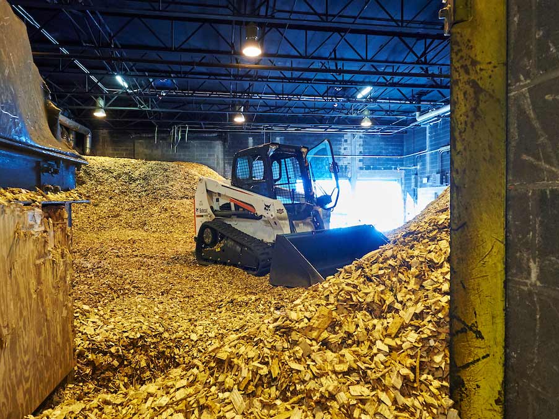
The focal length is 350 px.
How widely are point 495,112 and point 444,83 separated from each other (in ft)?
45.8

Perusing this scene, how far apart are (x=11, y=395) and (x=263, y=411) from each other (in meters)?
1.44

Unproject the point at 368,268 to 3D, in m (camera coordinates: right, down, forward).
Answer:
(0.78, 0.52, 3.11)

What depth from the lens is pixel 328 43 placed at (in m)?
11.2

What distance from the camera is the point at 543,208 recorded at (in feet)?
4.19

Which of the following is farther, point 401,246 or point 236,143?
point 236,143

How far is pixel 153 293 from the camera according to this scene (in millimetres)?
5147

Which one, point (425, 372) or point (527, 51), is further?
point (425, 372)

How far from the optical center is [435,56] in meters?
11.1

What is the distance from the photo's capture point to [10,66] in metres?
2.52

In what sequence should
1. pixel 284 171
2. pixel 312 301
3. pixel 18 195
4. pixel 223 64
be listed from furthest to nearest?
pixel 223 64 > pixel 284 171 > pixel 312 301 > pixel 18 195

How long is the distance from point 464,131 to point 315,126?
739 inches

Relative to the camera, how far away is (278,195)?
7.43 meters

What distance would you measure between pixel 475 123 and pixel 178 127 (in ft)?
64.5

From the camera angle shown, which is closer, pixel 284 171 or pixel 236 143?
pixel 284 171

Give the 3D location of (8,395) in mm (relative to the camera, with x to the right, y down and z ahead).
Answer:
(-1528, 1049, 1949)

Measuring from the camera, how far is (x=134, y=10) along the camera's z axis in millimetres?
7857

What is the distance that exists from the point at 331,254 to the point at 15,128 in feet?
15.5

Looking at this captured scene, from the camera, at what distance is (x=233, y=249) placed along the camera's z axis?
693 centimetres

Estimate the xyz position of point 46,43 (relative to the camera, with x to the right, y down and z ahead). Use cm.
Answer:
(-664, -475, 989)

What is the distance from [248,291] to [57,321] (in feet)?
10.2

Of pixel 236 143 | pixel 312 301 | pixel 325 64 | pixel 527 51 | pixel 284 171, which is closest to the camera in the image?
pixel 527 51

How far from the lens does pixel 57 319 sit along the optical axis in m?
2.61
